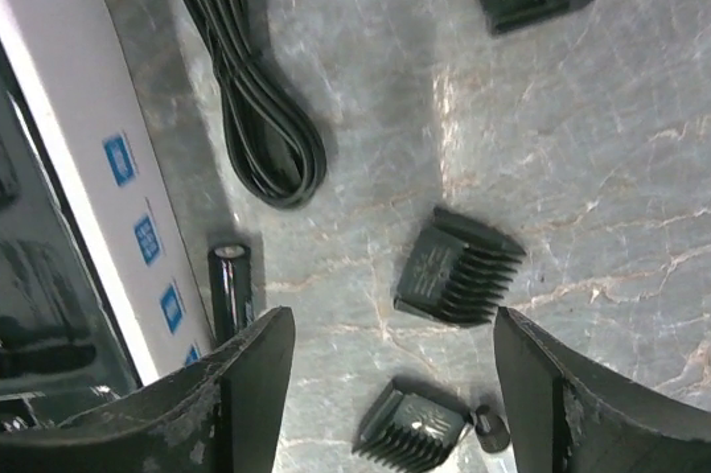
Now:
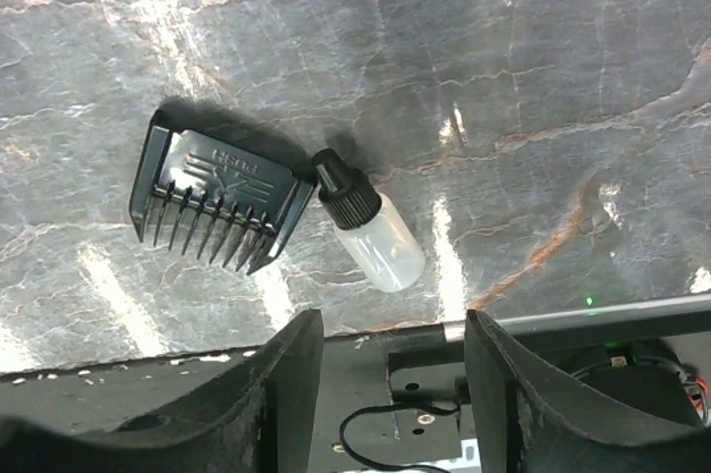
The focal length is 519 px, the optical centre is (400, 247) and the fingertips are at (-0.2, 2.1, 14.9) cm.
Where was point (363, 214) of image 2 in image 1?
[501, 445]
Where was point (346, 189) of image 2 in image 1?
[494, 431]
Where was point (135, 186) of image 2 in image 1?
[370, 422]
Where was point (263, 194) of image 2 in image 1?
[443, 430]
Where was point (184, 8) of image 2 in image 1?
[424, 333]
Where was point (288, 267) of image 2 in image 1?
out of view
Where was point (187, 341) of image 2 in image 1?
out of view
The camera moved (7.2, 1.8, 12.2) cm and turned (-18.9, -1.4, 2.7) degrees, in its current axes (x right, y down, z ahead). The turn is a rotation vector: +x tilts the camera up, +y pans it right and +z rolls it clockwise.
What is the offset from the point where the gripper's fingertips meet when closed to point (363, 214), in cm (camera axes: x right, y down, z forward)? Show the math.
Match in image 1: (501, 445)
Lens distortion: small
Corrected for the turn = (501, 445) rotated by (18.9, 1.4, -2.7) degrees = (512, 261)
Disparity in x = 512 - 363 = 149 px
Pixels from centre = 512 - 400 = 112 px
Depth = (focal length * move right - pixels from centre * move ahead) / disparity = (519 * 7.2 - 112 * 12.2) / 149 = (3736.8 - 1366.4) / 149 = 2370.4 / 149 = 15.9 cm
Right of the camera = (x - centre x) * depth / focal length = (363 - 400) * 15.9 / 519 = -1.1 cm
Down from the camera = (y - centre y) * depth / focal length = (214 - 247) * 15.9 / 519 = -1.0 cm
Offset = (right, down, depth) - fingertips = (-1.1, -1.0, 15.9) - (-0.2, 2.1, 14.9) = (-0.9, -3.1, 1.0) cm
Between the fingers? no
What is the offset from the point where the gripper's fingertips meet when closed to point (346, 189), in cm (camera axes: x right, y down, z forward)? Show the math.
Match in image 1: (494, 431)
Lens distortion: small
Corrected for the turn = (494, 431) rotated by (18.9, 1.4, -2.7) degrees = (506, 248)
Disparity in x = 506 - 346 = 160 px
Pixels from centre = 506 - 400 = 106 px
Depth = (focal length * move right - pixels from centre * move ahead) / disparity = (519 * 7.2 - 106 * 12.2) / 160 = (3736.8 - 1293.2) / 160 = 2443.6 / 160 = 15.3 cm
Right of the camera = (x - centre x) * depth / focal length = (346 - 400) * 15.3 / 519 = -1.6 cm
Down from the camera = (y - centre y) * depth / focal length = (189 - 247) * 15.3 / 519 = -1.7 cm
Offset = (right, down, depth) - fingertips = (-1.6, -1.7, 15.3) - (-0.2, 2.1, 14.9) = (-1.4, -3.8, 0.4) cm
Between the fingers? no
